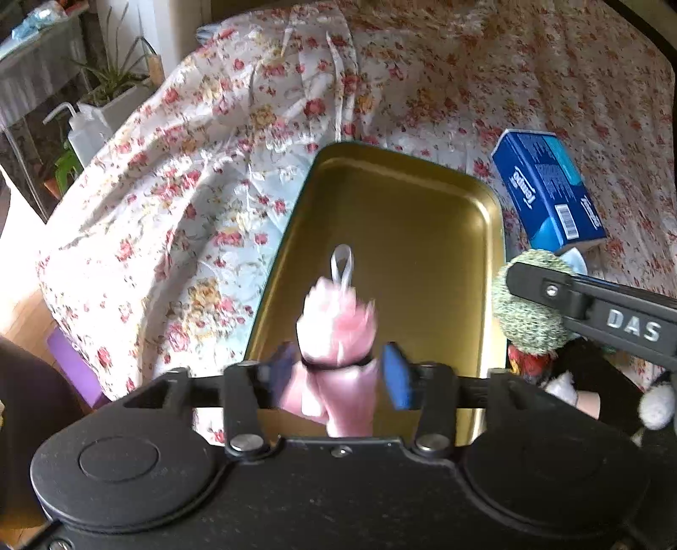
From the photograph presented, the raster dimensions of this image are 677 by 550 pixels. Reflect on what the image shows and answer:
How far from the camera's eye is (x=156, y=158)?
30.2 cm

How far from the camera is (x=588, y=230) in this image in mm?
269

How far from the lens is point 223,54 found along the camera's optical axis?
0.957 feet

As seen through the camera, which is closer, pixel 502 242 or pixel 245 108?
pixel 502 242

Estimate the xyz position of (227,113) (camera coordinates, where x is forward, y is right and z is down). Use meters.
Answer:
(0.307, -0.130, -0.185)

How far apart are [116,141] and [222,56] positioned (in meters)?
0.176

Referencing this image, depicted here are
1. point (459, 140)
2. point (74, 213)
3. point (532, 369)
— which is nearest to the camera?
point (532, 369)

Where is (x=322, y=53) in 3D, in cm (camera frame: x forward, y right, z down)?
(30.0, -2.3, -25.8)

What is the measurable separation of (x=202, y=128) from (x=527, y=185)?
374 mm

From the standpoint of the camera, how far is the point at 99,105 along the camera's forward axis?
14.09 inches

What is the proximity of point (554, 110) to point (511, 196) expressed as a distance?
1.115 ft

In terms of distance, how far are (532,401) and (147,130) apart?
1.439 ft

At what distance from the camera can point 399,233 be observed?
0.993 ft

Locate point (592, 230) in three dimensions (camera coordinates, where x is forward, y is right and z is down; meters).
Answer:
(0.270, 0.280, -0.051)

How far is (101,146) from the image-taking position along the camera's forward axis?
41.1 centimetres

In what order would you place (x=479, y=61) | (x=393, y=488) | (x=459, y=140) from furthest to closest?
(x=479, y=61), (x=459, y=140), (x=393, y=488)

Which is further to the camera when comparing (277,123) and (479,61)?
(479,61)

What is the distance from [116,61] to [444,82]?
61.2 centimetres

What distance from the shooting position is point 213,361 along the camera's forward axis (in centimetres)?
22.7

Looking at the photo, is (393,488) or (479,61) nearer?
(393,488)

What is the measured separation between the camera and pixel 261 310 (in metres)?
0.232

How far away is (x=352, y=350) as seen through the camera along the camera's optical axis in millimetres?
138

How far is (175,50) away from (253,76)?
18.5 centimetres
